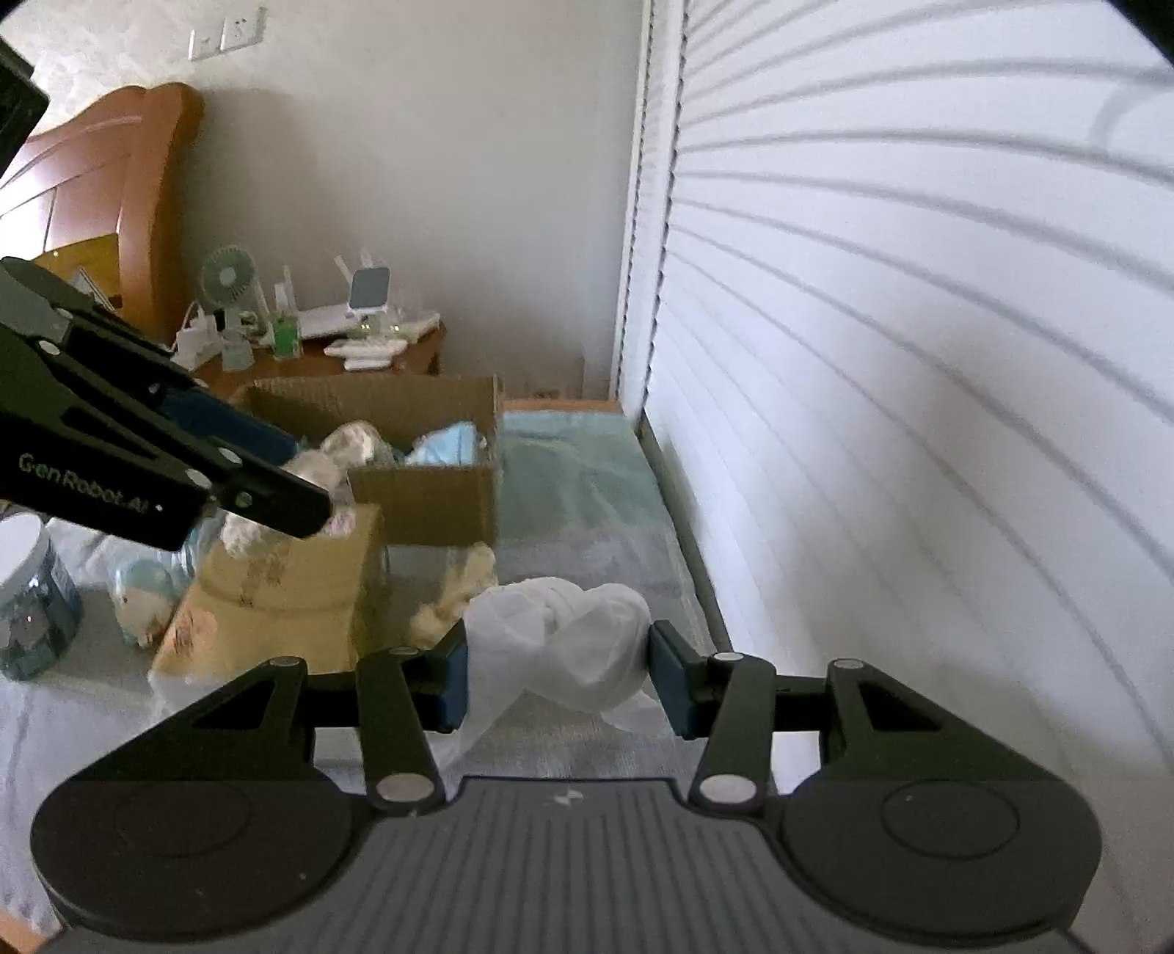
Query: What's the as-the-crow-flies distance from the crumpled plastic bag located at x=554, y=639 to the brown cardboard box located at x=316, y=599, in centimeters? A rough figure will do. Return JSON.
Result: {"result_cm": 14}
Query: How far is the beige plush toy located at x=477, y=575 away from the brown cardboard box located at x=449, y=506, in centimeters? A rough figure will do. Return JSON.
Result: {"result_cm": 6}
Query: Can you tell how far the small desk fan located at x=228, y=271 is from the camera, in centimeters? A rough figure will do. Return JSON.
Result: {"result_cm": 71}
